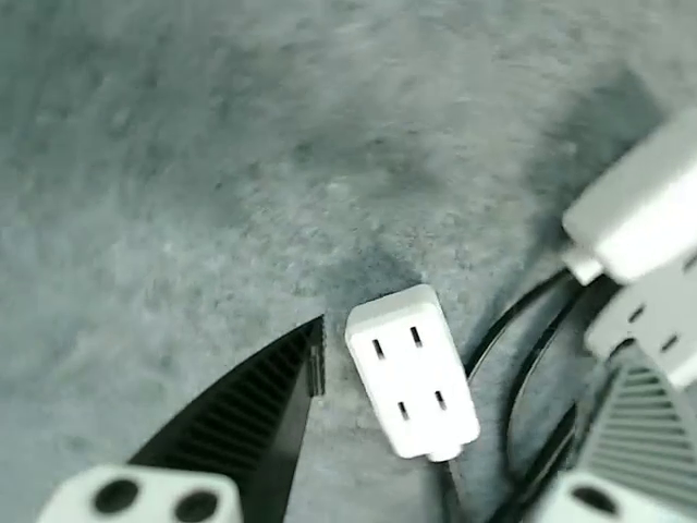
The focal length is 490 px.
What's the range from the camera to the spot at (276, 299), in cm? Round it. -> Its depth is about 16 cm.
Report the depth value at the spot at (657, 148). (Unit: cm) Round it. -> About 13 cm.
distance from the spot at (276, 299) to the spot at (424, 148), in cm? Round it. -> That's roughly 7 cm.
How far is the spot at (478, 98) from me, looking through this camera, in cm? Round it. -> 15 cm, roughly.
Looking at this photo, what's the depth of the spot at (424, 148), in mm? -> I'd estimate 154 mm.
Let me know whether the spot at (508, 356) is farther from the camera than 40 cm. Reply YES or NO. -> NO.
